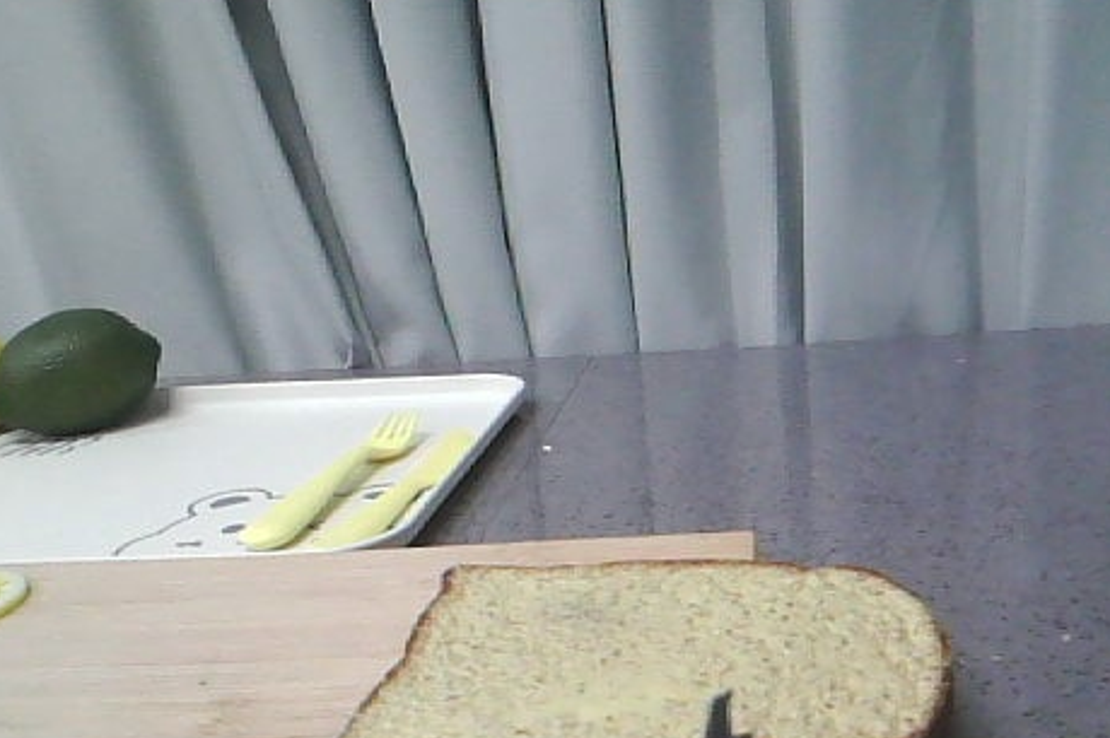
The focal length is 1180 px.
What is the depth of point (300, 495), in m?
0.507
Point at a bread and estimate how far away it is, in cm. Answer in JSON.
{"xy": [659, 681], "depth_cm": 28.8}
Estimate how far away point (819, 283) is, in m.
0.743
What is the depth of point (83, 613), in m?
0.395
